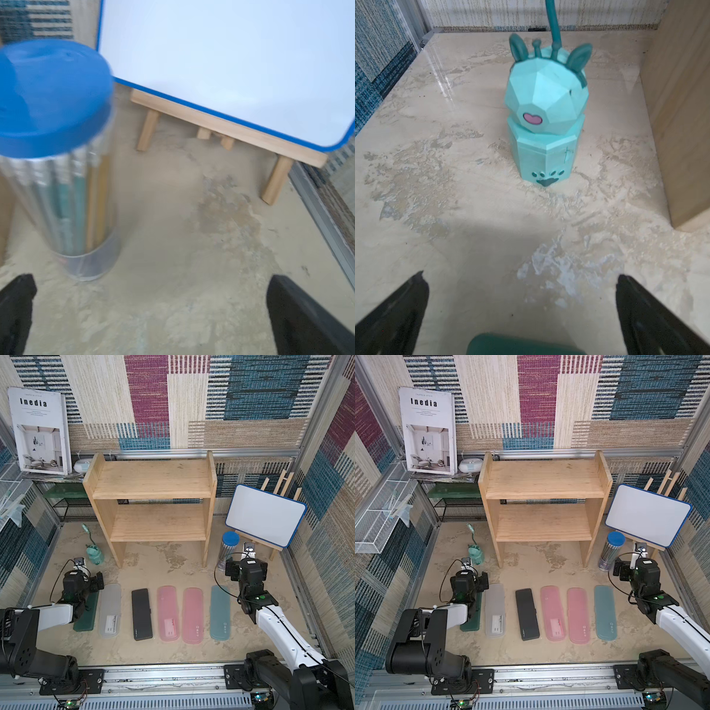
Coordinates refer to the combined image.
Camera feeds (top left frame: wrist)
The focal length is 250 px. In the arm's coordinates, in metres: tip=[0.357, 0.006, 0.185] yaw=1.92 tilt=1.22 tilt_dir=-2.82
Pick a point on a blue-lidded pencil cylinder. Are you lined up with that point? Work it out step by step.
Blue-lidded pencil cylinder: at (48, 146)
Spot straight below the gripper: (137, 352)
Offset right in the picture ≈ -0.046 m
Offset up in the picture ≈ 0.041 m
Picture right, in the arm's axes = (cos(yaw), sin(yaw)) = (cos(1.92), sin(1.92)) = (-0.342, 0.940)
Picture up, in the arm's axes = (-sin(yaw), cos(yaw)) = (-0.940, -0.342)
Move = offset right × picture right + offset up × picture up = -0.046 × (-0.342, 0.940) + 0.041 × (-0.940, -0.342) = (-0.023, -0.057) m
Target = tip + move = (0.357, 0.006) + (-0.023, -0.057) = (0.334, -0.051) m
Length of the move = √((-0.023)² + (-0.057)²) = 0.061 m
Lined up (within 0.02 m)? 0.061 ≥ 0.02, so no
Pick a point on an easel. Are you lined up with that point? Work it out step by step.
Easel: at (260, 28)
Spot straight below the gripper: (137, 352)
Offset right in the picture ≈ 0.105 m
Offset up in the picture ≈ 0.225 m
Picture right, in the arm's axes = (cos(yaw), sin(yaw)) = (cos(1.92), sin(1.92)) = (-0.342, 0.940)
Picture up, in the arm's axes = (-sin(yaw), cos(yaw)) = (-0.940, -0.342)
Move = offset right × picture right + offset up × picture up = 0.105 × (-0.342, 0.940) + 0.225 × (-0.940, -0.342) = (-0.247, 0.022) m
Target = tip + move = (0.357, 0.006) + (-0.247, 0.022) = (0.110, 0.028) m
Length of the move = √((-0.247)² + 0.022²) = 0.248 m
Lined up (within 0.02 m)? 0.248 ≥ 0.02, so no
